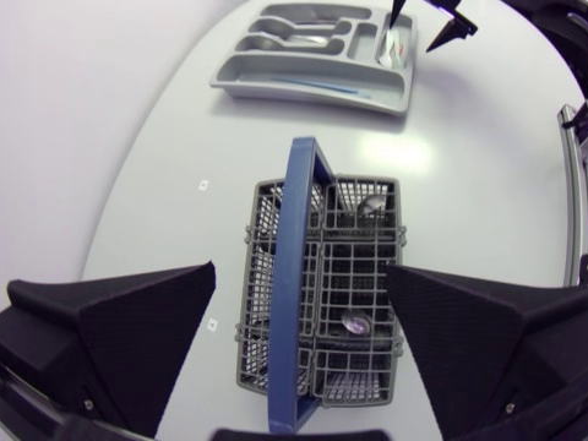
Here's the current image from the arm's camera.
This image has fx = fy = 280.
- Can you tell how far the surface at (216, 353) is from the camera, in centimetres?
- Close to 37.4cm.
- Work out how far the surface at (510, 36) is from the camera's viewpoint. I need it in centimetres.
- That's 38.2cm.
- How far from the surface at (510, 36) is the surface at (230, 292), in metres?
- Somewhere around 0.789m.
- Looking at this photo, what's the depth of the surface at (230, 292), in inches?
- Its depth is about 15.5in.
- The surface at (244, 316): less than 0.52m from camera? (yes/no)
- yes
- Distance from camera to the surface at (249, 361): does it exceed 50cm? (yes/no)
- no
